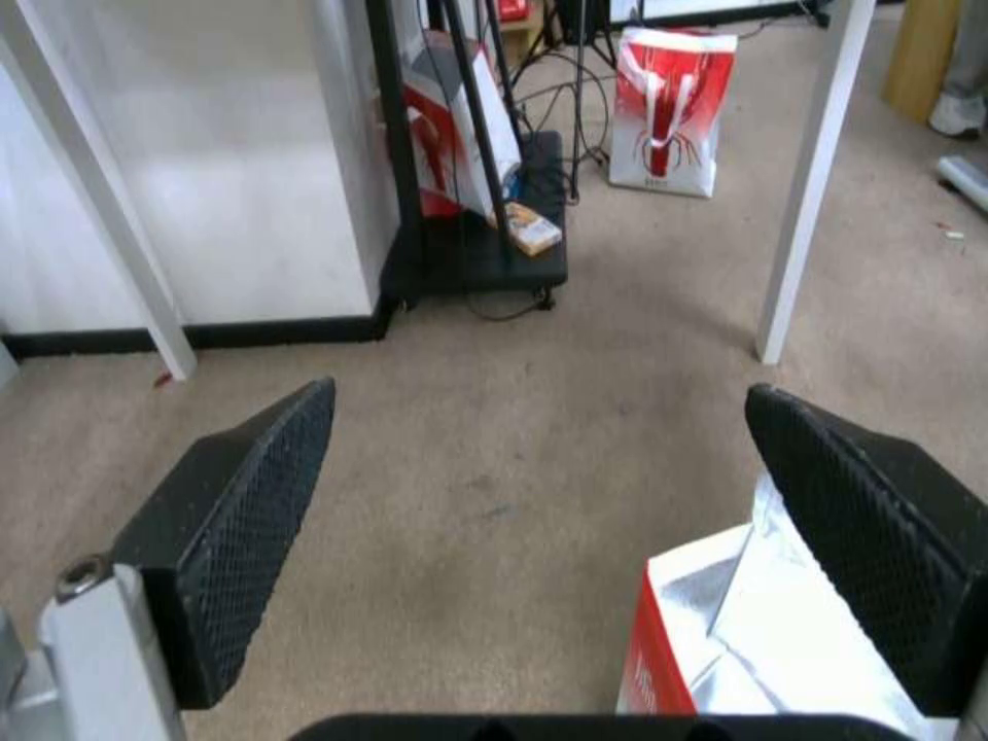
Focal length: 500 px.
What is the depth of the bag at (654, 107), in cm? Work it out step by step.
True size: about 26.2 cm
Edge pixels: (616, 102), (718, 116)
Apparent size = sqrt((718 - 616)^2 + (116 - 102)^2) = 103 px
Depth = focal length * true size / apparent size = 500 * 26.2 / 103 = 127.2 cm
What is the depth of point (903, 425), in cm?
80.4
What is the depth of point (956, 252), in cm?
111.3
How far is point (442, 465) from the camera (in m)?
0.861
